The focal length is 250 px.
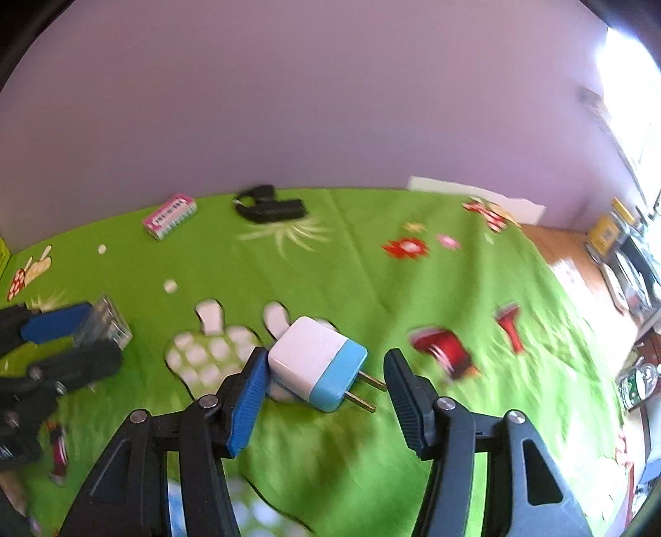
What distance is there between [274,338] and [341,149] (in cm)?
17.7

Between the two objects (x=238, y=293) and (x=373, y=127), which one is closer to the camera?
(x=238, y=293)

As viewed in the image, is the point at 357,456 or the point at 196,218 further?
the point at 196,218

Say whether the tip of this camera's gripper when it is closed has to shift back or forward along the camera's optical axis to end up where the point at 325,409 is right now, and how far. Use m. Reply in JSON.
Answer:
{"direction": "back", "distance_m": 0.026}

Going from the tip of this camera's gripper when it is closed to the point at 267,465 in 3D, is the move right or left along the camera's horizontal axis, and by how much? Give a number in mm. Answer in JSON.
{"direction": "left", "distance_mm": 27}

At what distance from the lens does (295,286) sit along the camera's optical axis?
0.518 ft

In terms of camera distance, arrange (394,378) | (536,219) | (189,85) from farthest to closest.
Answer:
(536,219)
(189,85)
(394,378)

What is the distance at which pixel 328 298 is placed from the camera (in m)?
0.154

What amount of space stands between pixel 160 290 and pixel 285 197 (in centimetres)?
13.4

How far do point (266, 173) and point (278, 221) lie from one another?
0.187ft

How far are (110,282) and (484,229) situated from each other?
342 millimetres

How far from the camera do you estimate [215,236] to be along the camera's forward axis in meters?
0.183

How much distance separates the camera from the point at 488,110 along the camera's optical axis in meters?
0.183

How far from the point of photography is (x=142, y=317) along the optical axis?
0.435ft

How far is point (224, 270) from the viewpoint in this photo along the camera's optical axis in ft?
0.533

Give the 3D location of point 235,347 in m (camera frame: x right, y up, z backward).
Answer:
(-0.049, -0.033, -0.128)

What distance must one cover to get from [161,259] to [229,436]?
15.7 centimetres

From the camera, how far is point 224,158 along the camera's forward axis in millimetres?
194

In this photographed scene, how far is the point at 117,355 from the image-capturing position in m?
0.085

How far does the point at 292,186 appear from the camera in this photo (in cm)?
23.3

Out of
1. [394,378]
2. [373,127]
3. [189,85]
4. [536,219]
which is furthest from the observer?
[536,219]

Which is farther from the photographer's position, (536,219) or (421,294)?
(536,219)

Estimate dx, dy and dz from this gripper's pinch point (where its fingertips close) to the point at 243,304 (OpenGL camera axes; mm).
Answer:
(-50, 25, -17)

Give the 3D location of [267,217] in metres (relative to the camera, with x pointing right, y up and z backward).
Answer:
(-0.046, 0.053, -0.193)

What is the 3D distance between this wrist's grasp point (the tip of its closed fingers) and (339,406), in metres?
0.028

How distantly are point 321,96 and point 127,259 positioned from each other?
208mm

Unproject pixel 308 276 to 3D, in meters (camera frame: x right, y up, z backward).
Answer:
(-0.011, 0.006, -0.164)
